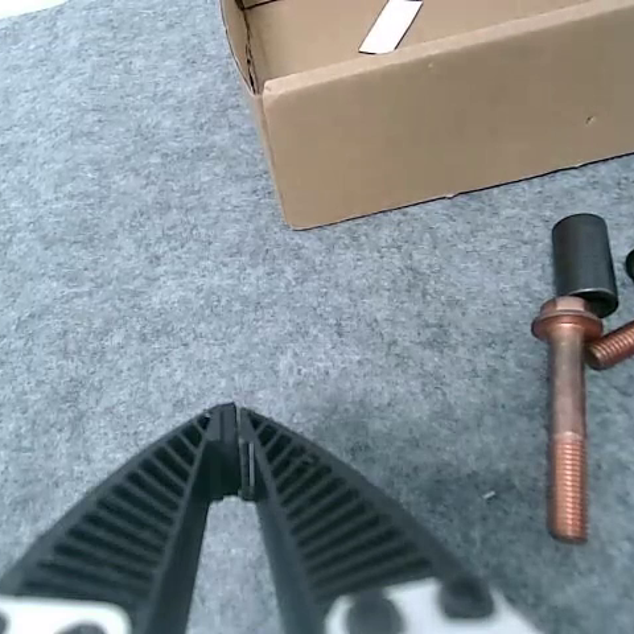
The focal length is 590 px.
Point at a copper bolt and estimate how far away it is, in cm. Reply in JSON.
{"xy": [564, 322], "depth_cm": 18.8}
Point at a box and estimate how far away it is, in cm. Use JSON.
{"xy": [497, 91], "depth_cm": 20.1}
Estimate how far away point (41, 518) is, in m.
0.193
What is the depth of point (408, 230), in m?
0.236
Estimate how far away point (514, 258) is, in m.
0.221
